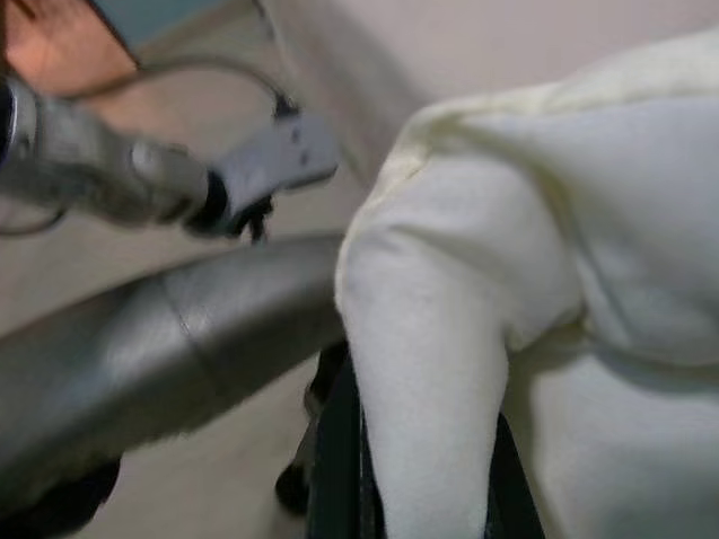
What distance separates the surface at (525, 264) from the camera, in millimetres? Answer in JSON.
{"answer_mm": 68}
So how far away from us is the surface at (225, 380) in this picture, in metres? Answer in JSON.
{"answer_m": 0.265}
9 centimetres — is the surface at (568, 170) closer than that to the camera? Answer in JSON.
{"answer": true}
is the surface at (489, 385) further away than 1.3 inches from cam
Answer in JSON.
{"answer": true}
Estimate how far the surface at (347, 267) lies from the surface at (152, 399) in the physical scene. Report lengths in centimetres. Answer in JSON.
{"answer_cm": 22.3}
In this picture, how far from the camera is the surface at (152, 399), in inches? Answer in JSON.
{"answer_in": 9.8}
